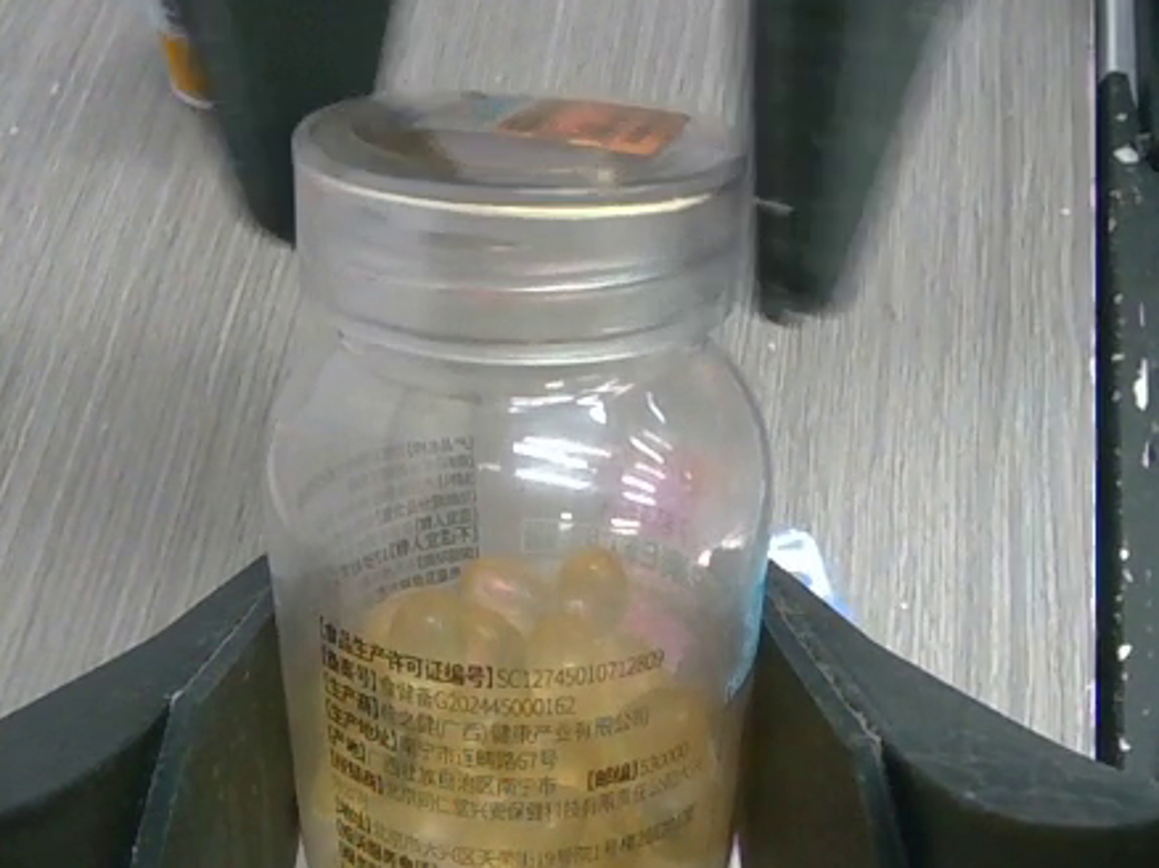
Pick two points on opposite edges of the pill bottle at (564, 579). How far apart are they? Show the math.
Real span ≈ 4.6 cm
Edge pixels: (273, 579), (760, 579)
Span in the image = 760 - 273 = 487 px
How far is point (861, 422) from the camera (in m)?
0.366
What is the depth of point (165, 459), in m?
0.353
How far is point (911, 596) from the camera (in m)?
0.343
